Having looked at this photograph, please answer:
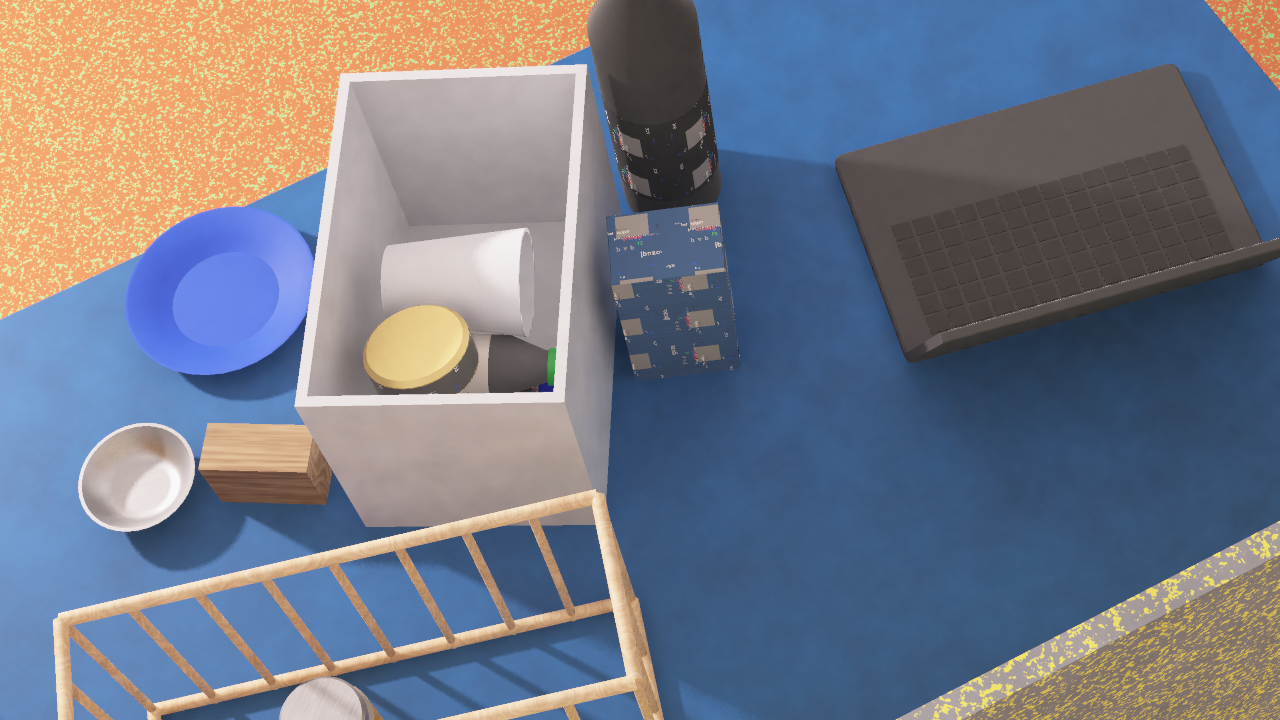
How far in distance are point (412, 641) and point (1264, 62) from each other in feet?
5.718

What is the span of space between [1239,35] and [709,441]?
1530 millimetres

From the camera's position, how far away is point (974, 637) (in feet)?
5.057

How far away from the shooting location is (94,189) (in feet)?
9.685

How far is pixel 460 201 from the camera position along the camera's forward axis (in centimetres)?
174.3

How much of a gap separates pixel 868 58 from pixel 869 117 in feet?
0.214

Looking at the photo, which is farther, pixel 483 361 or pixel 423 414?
pixel 483 361

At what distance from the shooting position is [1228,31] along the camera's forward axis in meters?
1.781

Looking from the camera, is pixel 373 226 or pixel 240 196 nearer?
pixel 373 226

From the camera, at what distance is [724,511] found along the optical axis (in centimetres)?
161.7

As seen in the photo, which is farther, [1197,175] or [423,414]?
[1197,175]

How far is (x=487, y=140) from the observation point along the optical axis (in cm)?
165.8

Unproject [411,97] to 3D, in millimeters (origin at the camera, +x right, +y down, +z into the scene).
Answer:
(-185, -212, 1609)

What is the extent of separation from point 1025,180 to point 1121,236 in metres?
0.097

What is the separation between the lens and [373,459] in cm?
153.2

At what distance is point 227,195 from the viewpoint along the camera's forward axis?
2918 millimetres

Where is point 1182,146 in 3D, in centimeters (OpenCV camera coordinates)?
(46.7, -18.4, 171.5)
